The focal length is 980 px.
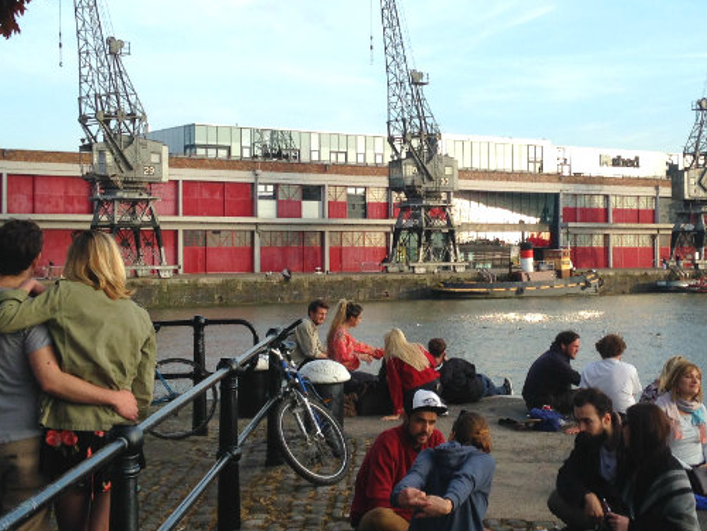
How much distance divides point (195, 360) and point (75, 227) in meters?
52.4

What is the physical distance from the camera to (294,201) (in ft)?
224

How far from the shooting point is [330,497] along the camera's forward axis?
765cm

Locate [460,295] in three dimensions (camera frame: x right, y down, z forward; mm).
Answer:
(6895, 1914, 62812)

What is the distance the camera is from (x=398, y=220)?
235 feet

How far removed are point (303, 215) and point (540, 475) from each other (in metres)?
60.5

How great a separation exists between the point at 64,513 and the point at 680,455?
4.80m

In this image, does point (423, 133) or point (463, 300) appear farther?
point (423, 133)

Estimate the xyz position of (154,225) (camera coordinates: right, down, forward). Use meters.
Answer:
(-12.00, -2.40, 60.88)

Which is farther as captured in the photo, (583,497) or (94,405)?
(583,497)

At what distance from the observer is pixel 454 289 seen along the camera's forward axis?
6231 centimetres

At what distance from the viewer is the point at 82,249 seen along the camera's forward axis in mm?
4472

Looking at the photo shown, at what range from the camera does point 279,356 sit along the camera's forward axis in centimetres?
815

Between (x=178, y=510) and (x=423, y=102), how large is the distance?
7397cm

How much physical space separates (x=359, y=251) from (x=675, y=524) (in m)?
65.4

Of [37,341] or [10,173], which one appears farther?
[10,173]

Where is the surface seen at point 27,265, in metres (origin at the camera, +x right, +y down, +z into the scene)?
(-1.48, 0.00, 4.60)

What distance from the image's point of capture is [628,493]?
5.85m

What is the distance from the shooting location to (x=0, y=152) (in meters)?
58.3

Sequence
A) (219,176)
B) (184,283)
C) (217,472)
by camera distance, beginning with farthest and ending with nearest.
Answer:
1. (219,176)
2. (184,283)
3. (217,472)

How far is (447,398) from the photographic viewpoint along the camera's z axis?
1252 cm

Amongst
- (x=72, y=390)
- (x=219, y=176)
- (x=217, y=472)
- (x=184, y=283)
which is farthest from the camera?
(x=219, y=176)

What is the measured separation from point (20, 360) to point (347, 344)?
7.49 meters
